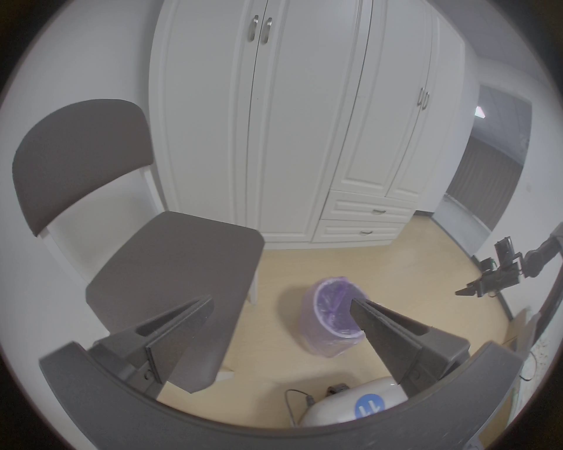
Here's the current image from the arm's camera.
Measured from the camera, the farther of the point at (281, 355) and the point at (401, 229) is the point at (401, 229).
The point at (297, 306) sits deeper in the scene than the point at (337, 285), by 130 mm.
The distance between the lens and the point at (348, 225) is 909 mm.
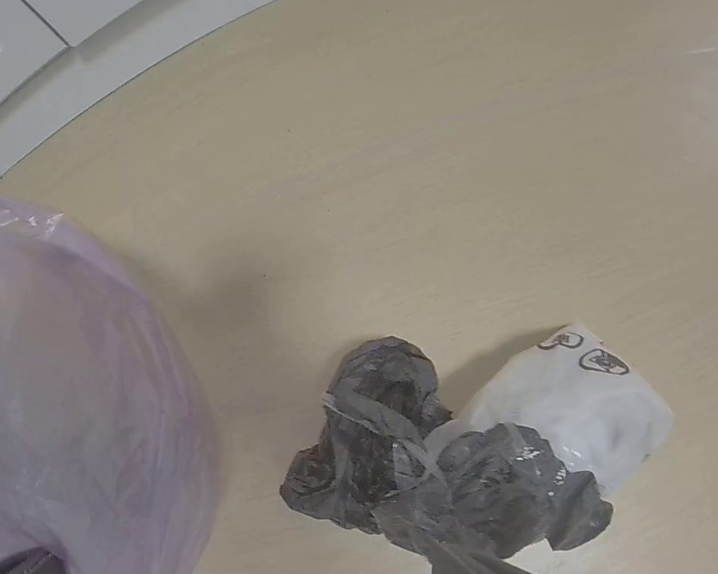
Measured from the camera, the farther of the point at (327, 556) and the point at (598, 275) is the point at (598, 275).
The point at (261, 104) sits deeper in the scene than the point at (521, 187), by 66 mm.
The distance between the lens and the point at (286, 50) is 375 mm.
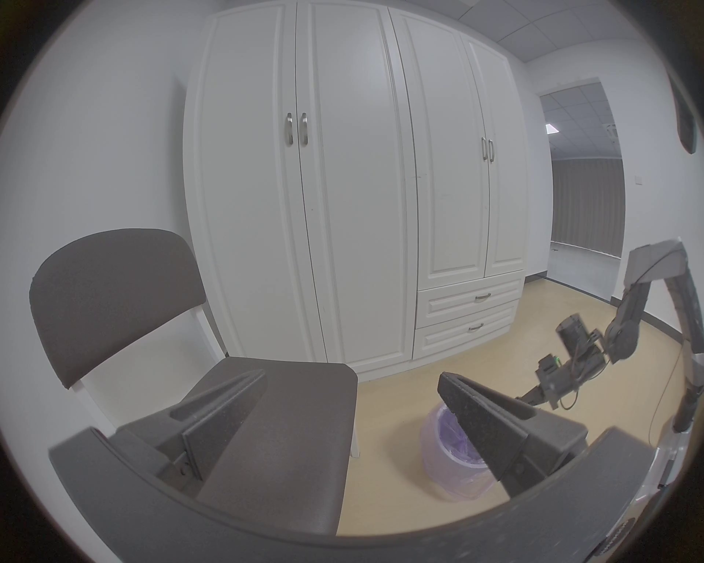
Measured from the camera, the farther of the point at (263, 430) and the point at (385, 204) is the point at (385, 204).
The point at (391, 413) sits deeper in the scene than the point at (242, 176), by 194 mm.
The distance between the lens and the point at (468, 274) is 797 mm.
